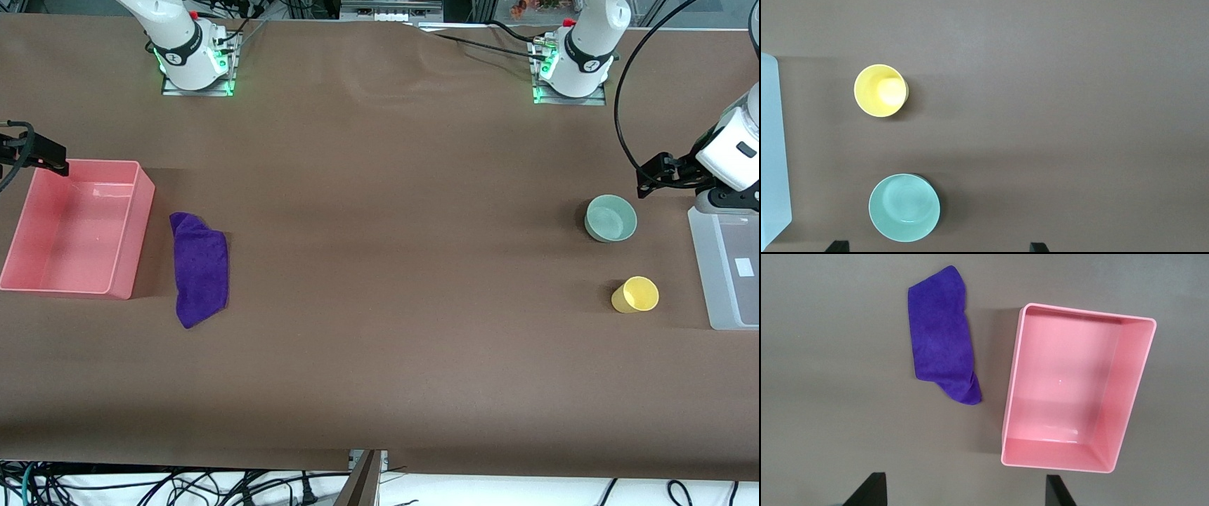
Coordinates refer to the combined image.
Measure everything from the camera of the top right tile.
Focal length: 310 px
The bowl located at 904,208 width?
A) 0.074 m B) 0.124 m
B) 0.124 m
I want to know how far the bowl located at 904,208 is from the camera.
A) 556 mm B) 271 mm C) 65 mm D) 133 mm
A) 556 mm
